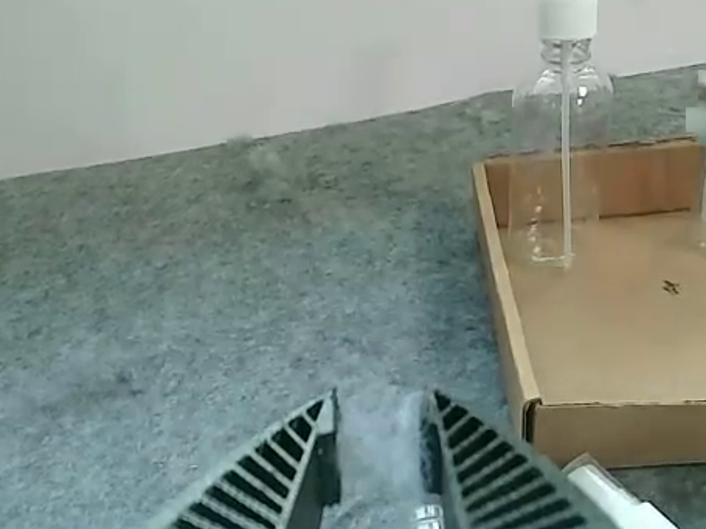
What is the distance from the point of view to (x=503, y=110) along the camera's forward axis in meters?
0.452

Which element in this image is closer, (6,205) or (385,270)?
(385,270)

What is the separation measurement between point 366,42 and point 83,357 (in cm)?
25.1

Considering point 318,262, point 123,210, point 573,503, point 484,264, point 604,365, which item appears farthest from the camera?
point 123,210

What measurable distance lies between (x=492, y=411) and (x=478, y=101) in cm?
25.3

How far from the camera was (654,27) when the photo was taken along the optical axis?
45.6cm

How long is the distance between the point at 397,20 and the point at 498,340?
235mm

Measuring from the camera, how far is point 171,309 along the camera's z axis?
348 millimetres

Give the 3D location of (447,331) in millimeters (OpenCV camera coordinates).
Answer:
(43, 30, 312)

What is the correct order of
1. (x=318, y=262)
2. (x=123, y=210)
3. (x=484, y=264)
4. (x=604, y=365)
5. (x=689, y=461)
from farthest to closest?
1. (x=123, y=210)
2. (x=318, y=262)
3. (x=484, y=264)
4. (x=604, y=365)
5. (x=689, y=461)

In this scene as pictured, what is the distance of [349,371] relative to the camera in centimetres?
30.1

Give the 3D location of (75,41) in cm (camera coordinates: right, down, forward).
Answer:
(-16.1, -12.9, 42.2)

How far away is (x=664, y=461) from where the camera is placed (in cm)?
23.9

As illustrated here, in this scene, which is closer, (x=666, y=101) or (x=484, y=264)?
(x=484, y=264)

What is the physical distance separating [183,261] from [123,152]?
127mm

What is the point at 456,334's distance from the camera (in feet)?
1.016

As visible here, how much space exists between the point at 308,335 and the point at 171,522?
0.739ft

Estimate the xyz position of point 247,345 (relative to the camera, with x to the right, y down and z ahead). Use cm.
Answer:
(-4.8, 3.7, 32.1)

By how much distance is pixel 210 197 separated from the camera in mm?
419

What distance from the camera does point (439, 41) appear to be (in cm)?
44.6

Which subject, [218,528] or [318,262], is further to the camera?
[318,262]

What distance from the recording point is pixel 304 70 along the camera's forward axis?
1.466ft

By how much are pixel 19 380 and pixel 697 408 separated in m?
0.282
